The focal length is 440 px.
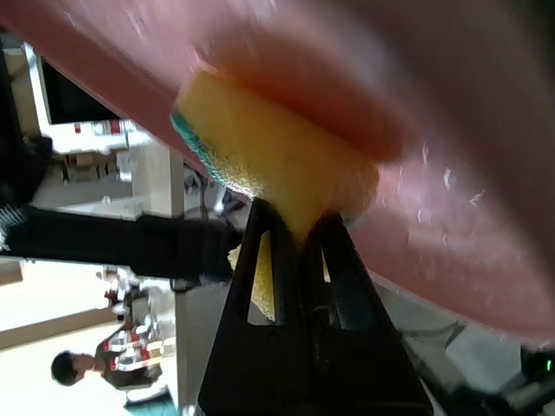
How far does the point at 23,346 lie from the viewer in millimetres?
3328

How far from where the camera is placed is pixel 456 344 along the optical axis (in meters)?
1.213

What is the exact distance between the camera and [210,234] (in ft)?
1.814

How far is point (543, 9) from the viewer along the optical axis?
1.493 ft

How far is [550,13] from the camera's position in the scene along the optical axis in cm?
46.1

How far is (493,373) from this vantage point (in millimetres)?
1119

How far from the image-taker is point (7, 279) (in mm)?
4830

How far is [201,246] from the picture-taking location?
21.52 inches

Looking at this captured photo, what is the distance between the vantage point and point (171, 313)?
4.999 feet
